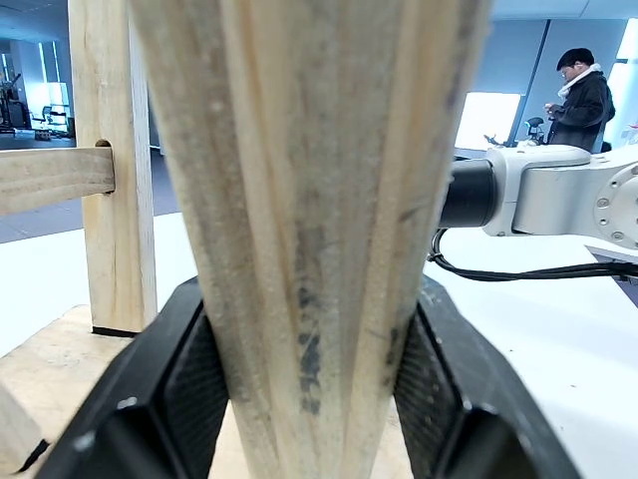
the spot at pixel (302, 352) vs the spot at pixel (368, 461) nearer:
the spot at pixel (302, 352)
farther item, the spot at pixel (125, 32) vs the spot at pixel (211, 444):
the spot at pixel (125, 32)
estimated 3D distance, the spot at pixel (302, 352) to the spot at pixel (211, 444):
30 mm
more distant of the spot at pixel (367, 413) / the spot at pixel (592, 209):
the spot at pixel (592, 209)
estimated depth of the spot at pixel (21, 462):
127 mm
